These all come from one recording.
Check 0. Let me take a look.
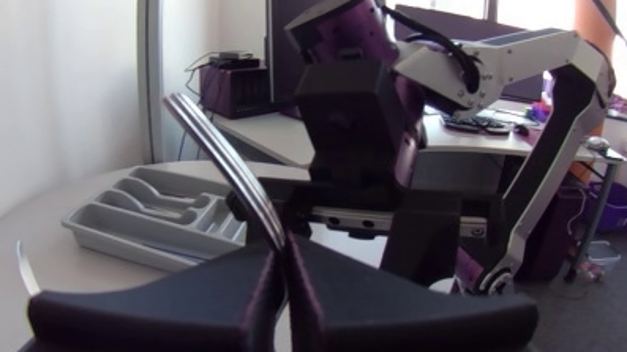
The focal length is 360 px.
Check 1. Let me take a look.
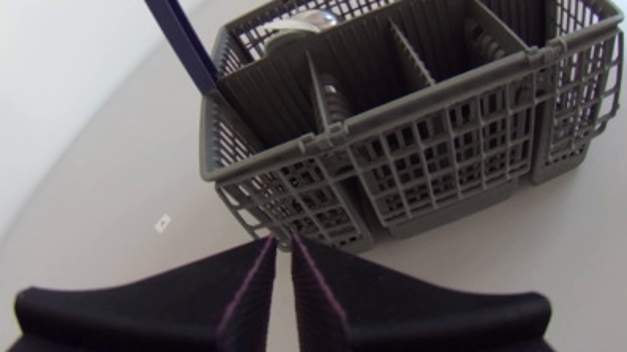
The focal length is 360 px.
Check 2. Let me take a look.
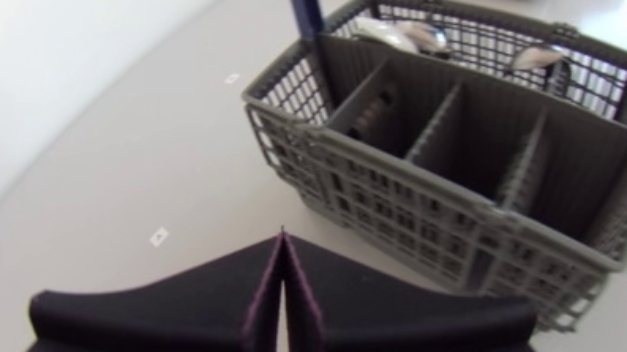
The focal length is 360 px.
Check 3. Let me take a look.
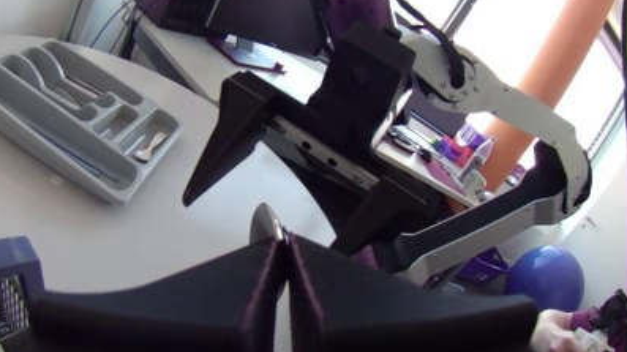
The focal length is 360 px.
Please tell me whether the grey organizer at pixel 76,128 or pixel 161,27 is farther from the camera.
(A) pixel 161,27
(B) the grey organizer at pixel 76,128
A
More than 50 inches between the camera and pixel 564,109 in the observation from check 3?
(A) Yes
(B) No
A
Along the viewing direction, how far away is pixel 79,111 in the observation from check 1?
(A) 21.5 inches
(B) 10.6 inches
A
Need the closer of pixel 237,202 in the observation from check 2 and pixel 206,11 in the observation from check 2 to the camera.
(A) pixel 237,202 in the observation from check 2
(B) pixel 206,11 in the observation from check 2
A
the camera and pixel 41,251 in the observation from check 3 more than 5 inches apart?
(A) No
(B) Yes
B
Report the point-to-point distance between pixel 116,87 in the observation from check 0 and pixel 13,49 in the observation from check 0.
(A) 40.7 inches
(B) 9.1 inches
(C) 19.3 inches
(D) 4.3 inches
C
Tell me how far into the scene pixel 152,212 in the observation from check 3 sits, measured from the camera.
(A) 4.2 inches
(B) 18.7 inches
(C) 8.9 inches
B
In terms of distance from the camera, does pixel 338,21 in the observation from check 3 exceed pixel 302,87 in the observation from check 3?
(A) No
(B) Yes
A
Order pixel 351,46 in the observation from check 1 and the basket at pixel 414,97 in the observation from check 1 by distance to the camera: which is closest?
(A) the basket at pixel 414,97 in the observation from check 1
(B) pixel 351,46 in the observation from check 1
A
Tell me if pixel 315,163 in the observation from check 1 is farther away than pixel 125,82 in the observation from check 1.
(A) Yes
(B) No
B
